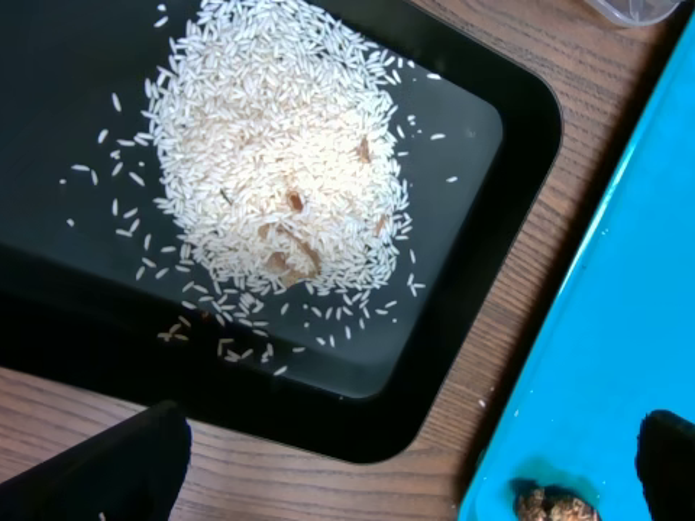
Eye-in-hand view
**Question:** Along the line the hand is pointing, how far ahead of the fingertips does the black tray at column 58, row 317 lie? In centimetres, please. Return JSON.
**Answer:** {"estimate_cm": 10.5}

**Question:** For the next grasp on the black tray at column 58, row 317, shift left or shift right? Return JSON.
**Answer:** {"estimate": "left"}

